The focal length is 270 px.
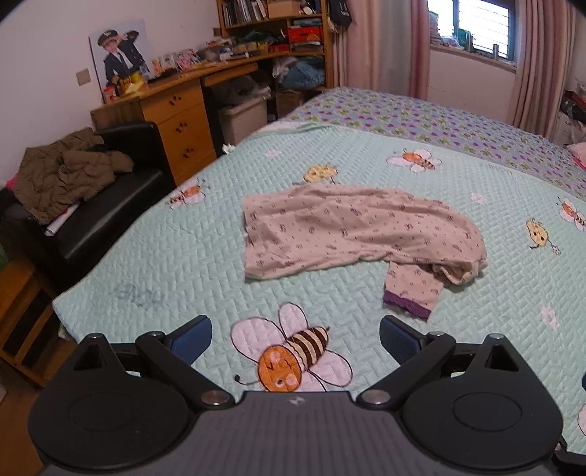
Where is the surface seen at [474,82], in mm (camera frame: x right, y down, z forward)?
(1605, -1551, 1736)

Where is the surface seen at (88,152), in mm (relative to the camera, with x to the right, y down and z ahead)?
(-1042, -502, 1009)

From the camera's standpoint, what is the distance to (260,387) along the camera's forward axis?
0.334m

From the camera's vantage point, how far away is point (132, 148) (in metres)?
1.100

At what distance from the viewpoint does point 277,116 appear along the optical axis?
2228 millimetres

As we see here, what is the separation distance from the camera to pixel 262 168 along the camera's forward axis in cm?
75.1

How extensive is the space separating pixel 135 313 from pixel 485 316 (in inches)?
24.08

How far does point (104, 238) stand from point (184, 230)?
0.665 m

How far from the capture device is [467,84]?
178.0cm

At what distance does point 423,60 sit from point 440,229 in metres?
2.217

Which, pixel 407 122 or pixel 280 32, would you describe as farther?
pixel 280 32

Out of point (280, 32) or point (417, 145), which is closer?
point (417, 145)

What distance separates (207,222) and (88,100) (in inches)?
57.52

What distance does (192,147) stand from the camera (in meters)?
1.431

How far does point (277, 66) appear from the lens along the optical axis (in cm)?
196.7

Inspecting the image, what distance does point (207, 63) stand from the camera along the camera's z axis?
164.6 cm

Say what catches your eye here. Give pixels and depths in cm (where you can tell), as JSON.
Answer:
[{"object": "brown jacket", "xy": [66, 175]}, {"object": "mint quilt", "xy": [183, 256], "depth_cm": 51.6}, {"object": "purple-trimmed cuff", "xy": [408, 304], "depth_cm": 40.9}, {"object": "stitched bee", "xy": [293, 351], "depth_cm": 37.1}]

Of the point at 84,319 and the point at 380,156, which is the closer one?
the point at 84,319
